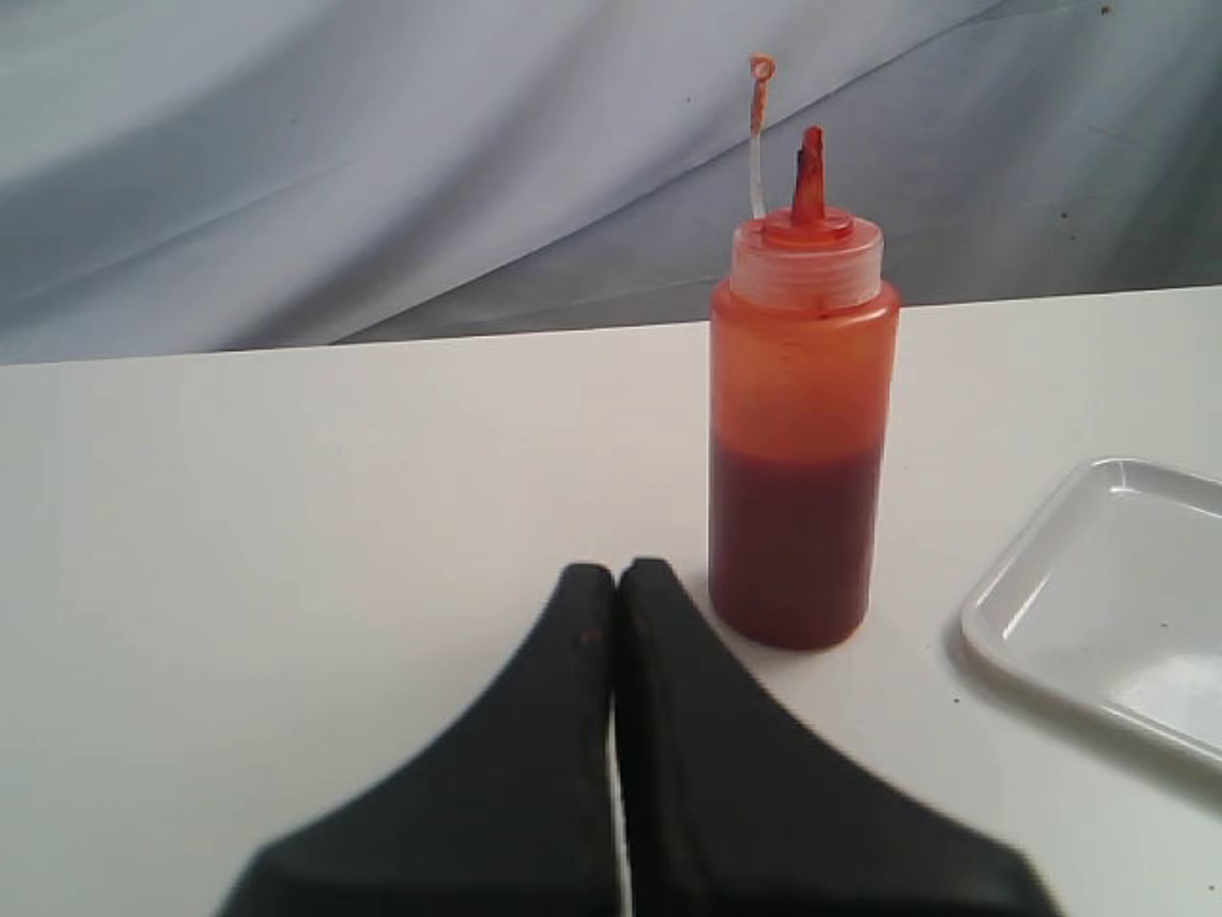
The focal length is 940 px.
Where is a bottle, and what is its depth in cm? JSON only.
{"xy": [804, 306], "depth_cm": 32.9}
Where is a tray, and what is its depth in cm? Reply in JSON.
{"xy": [1096, 610], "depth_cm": 40.6}
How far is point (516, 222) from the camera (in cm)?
119.5
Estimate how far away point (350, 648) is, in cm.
40.8
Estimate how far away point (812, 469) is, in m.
0.352
